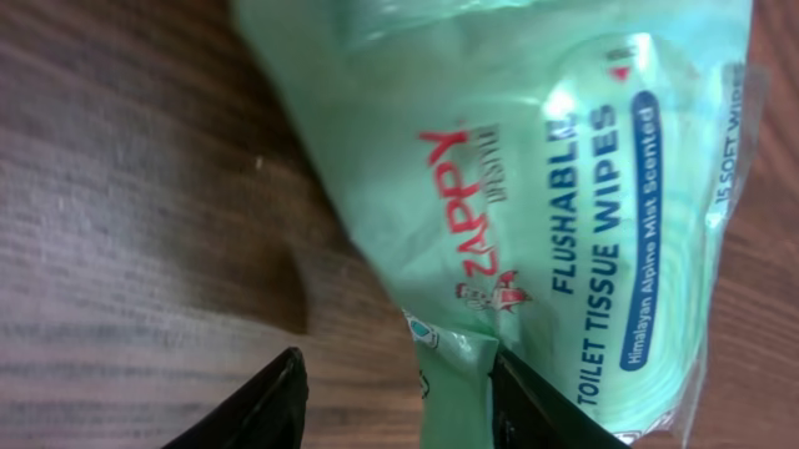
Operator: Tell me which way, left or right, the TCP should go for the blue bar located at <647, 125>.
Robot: Right.
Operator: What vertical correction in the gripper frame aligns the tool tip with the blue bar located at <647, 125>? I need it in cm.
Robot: 5.6 cm up.
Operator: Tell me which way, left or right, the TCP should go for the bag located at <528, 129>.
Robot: Right.
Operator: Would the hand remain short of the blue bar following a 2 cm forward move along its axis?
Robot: No.
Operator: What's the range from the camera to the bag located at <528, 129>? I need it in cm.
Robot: 7.7 cm.
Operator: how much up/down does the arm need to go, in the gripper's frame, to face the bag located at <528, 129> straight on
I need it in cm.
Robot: 5.5 cm up.
